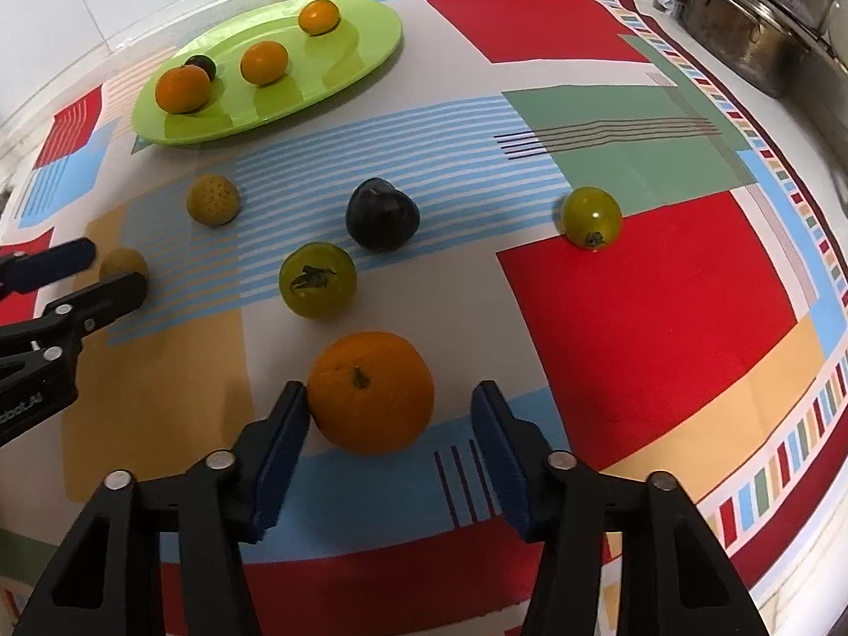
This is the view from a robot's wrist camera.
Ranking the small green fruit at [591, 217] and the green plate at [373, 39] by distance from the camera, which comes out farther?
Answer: the green plate
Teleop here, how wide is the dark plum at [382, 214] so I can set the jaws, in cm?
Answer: 2.9 cm
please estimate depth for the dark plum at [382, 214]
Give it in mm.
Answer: 138 mm
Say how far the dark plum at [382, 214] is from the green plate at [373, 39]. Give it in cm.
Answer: 16.9 cm
